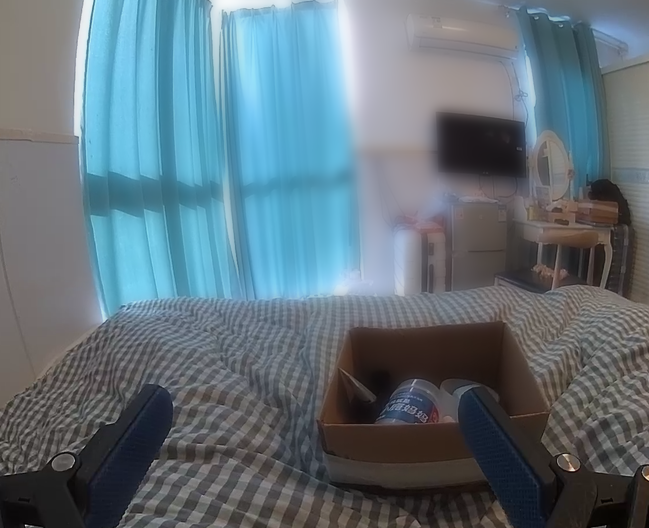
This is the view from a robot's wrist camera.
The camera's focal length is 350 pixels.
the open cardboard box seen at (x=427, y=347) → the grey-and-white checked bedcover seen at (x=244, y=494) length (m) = 0.30
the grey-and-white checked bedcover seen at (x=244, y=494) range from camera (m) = 0.23
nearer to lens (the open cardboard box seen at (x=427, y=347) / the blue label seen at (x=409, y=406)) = blue label
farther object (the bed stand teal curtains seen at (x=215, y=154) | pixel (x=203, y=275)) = bed stand teal curtains seen at (x=215, y=154)
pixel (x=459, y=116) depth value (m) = 2.17
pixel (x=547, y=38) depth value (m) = 2.01
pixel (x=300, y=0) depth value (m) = 2.17
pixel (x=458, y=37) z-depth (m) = 2.00
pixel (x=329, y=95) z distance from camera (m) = 2.35
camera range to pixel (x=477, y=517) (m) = 0.25
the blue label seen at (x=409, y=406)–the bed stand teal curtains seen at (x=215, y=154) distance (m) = 2.20
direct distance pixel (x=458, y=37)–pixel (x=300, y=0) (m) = 1.22
